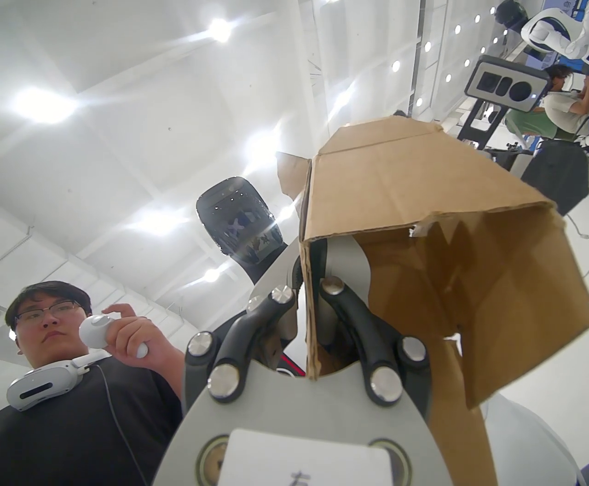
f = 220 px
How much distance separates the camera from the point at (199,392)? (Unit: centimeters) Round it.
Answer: 6 cm
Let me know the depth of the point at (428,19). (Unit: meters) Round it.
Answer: 4.06 m
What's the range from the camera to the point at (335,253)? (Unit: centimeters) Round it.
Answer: 10 cm
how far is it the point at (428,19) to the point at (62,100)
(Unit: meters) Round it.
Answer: 6.23 m
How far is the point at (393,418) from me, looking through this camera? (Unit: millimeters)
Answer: 52 mm
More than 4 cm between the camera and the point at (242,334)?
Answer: yes
